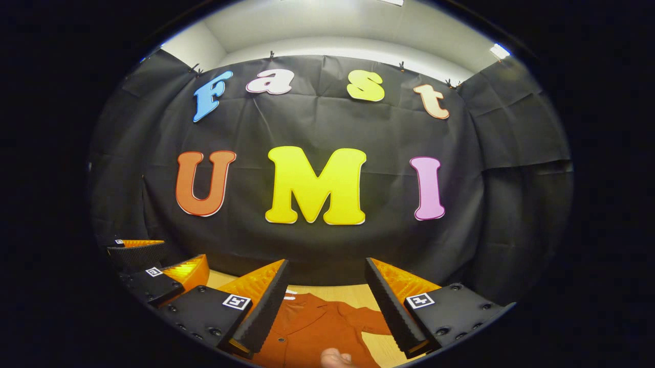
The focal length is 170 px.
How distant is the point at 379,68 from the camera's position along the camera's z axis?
25.48 inches

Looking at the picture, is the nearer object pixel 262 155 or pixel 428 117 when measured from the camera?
pixel 262 155

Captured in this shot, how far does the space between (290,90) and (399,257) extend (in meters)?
0.95

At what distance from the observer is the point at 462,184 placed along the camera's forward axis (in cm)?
64.0

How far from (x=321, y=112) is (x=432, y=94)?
0.67 metres

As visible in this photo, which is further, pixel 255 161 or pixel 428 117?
pixel 428 117

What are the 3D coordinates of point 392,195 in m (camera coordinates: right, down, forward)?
(0.250, 0.033, 0.607)

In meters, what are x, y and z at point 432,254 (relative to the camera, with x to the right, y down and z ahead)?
(0.506, 0.368, 0.625)

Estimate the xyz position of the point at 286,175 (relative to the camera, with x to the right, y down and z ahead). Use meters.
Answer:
(-0.147, -0.049, 0.557)

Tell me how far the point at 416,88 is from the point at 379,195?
2.340 ft

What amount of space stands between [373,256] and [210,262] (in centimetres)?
74.9

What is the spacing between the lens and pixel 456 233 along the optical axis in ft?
2.04

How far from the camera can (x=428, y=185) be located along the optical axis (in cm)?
62.5

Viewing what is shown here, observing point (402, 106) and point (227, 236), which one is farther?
point (402, 106)

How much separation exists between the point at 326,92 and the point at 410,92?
1.480 ft

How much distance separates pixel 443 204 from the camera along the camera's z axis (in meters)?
0.63

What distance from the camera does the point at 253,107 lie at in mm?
557

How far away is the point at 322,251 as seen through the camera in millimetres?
568

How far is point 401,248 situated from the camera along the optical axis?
61.2 centimetres

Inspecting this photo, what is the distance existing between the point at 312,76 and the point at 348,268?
97.6 centimetres

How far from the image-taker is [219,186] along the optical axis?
519 millimetres
